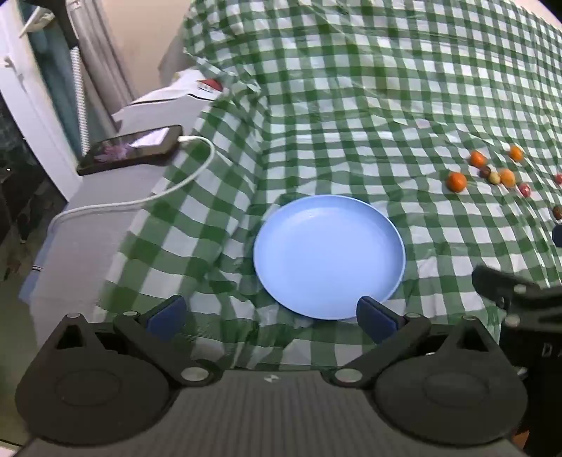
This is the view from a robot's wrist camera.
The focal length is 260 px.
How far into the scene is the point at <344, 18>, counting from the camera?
approximately 0.455 m
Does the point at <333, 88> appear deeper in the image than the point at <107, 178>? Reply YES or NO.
YES
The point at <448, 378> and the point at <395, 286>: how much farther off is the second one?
approximately 0.239 m
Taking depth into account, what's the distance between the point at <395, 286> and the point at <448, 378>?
approximately 0.262 m
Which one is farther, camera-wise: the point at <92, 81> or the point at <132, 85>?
the point at <132, 85>
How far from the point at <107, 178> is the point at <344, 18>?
approximately 0.617 m
